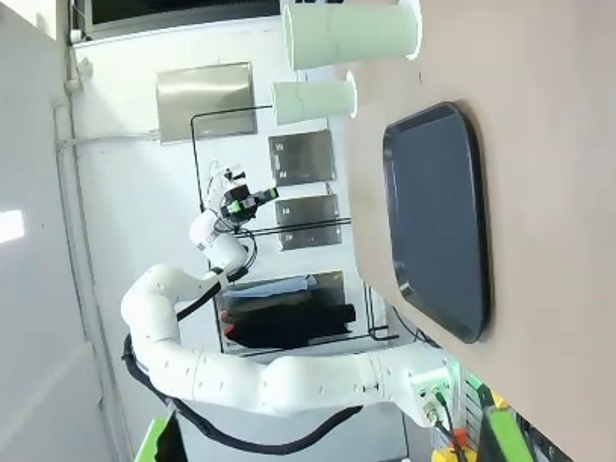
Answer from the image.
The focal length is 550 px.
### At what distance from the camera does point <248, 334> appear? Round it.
Roughly 446 cm.

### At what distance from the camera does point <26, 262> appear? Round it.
Roughly 320 cm.

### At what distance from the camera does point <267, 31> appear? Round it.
Roughly 442 cm.

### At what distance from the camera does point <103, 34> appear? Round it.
Roughly 427 cm.

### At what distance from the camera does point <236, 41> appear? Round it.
Roughly 440 cm.

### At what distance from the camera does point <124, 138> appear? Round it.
Roughly 431 cm.

